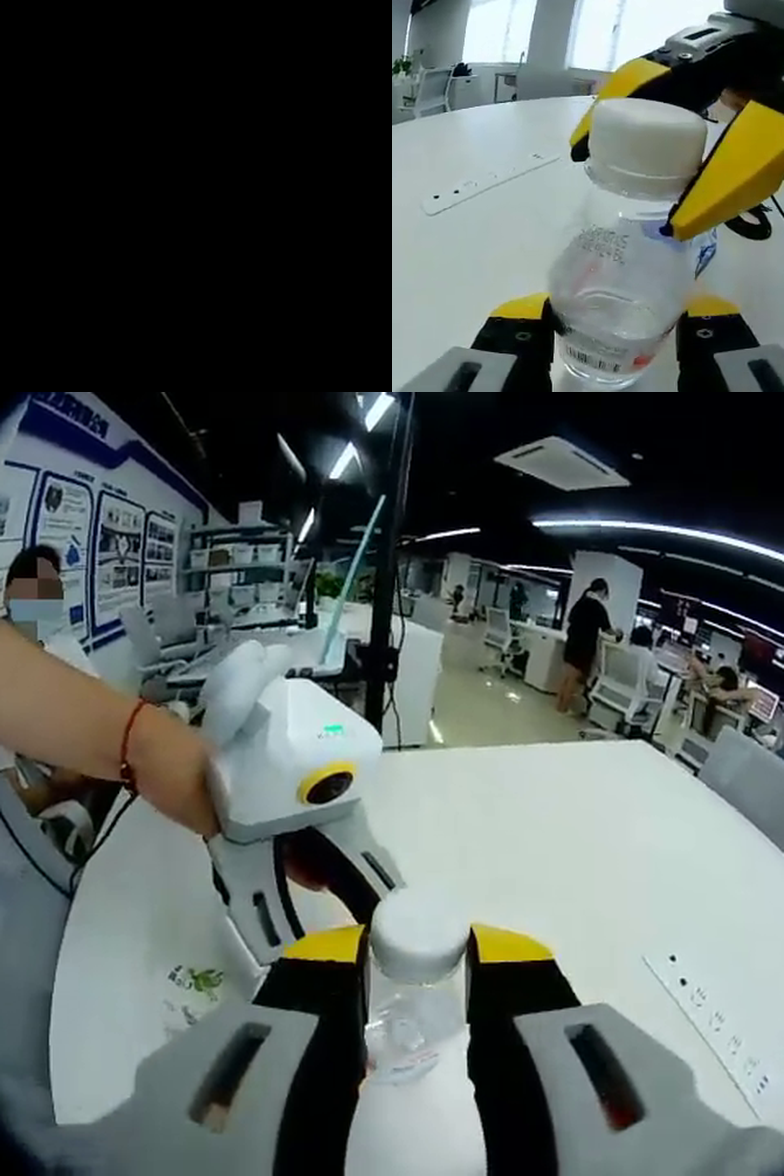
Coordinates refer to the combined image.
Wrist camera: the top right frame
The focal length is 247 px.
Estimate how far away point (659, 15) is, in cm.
208.5
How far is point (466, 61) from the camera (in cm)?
329.9
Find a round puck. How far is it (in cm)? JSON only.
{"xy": [750, 225], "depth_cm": 34.9}
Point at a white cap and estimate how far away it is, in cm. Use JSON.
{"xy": [647, 140], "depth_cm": 5.8}
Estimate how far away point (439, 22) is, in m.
3.240
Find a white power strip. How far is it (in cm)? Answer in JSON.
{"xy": [478, 180], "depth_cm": 35.4}
